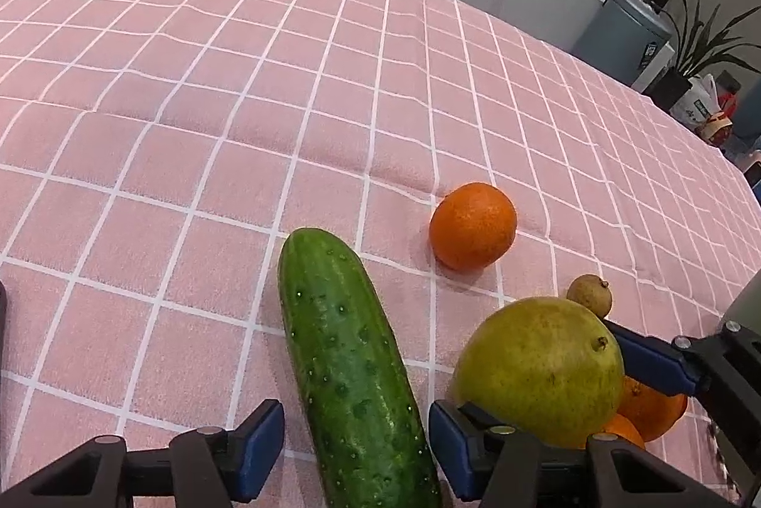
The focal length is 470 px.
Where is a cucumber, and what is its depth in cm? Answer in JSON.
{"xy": [373, 457], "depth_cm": 13.6}
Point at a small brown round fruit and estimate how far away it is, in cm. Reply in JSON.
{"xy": [590, 290], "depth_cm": 22.1}
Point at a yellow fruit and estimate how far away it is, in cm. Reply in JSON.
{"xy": [544, 366], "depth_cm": 14.0}
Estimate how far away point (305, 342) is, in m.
0.155
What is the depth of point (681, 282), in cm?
29.7
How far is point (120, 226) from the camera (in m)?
0.182
